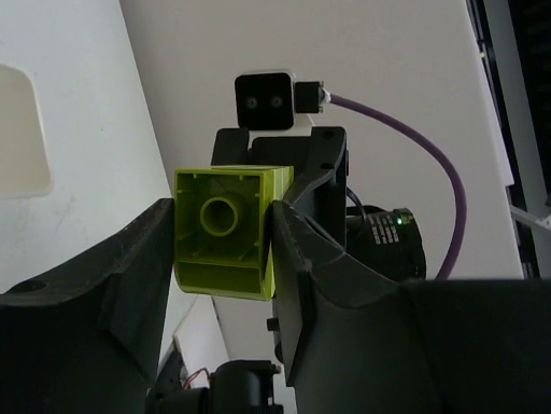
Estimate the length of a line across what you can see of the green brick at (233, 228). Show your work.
Actual span ~ 4.5 cm
Endpoints: (233, 166), (233, 297)
Apparent span = 297 - 166 = 131 px
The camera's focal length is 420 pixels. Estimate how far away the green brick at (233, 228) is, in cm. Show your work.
Distance = focal length * actual span / apparent span = 420 * 4.5 / 131 = 14.4 cm
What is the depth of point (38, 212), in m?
0.379
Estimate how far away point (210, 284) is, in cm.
14.4
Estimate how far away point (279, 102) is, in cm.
29.5
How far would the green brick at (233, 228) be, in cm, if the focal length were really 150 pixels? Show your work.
Distance = focal length * actual span / apparent span = 150 * 4.5 / 131 = 5.2 cm
